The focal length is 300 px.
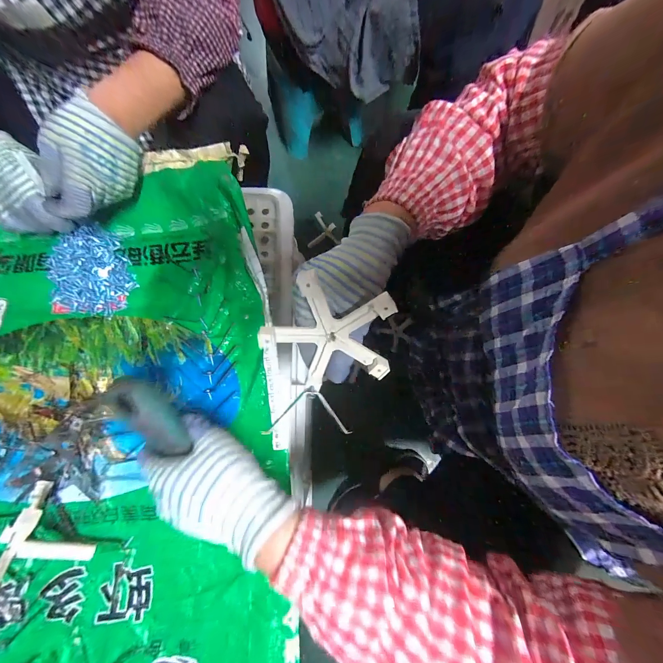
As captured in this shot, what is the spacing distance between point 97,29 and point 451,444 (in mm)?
766

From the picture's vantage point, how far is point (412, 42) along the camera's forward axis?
54.2cm

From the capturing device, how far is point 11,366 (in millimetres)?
360

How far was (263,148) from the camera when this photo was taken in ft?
1.663

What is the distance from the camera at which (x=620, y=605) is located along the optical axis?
18.0 centimetres

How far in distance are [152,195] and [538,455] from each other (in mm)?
511

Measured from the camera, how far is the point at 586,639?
172 millimetres

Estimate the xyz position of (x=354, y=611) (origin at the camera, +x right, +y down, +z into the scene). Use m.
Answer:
(0.015, 0.183, 0.192)

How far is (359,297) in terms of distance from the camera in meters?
0.244

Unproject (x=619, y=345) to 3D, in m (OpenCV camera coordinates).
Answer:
(0.187, 0.009, 0.192)

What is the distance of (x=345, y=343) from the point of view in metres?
0.245

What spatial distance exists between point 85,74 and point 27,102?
102 mm

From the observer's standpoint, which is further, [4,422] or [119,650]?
[4,422]

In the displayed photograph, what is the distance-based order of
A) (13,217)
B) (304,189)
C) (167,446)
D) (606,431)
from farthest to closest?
(304,189) → (13,217) → (167,446) → (606,431)

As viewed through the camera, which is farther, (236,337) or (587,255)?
(236,337)

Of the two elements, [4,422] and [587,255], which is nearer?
[587,255]

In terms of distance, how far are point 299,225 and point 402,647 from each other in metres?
1.151

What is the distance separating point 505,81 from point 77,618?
0.665 m

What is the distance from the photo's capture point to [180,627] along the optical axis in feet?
1.005

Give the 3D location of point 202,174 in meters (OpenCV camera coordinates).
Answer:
(-0.165, -0.200, 0.377)

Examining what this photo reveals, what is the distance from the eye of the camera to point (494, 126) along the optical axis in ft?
0.859

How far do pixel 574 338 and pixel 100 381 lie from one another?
0.484m

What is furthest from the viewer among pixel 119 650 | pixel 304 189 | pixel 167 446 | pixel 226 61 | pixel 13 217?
pixel 304 189
